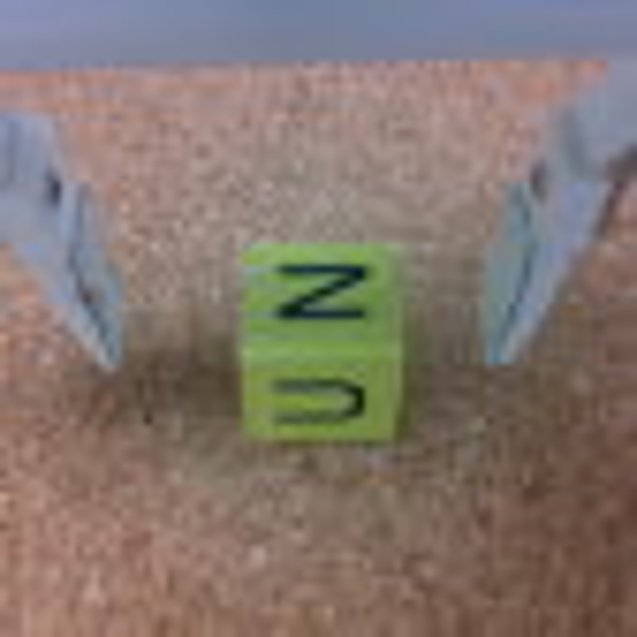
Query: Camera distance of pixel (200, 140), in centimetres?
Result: 26.7 cm
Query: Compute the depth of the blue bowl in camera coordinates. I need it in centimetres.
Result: no blue bowl in this image
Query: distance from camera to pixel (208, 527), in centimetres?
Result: 17.9 cm
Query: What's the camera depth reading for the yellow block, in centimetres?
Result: 16.4 cm
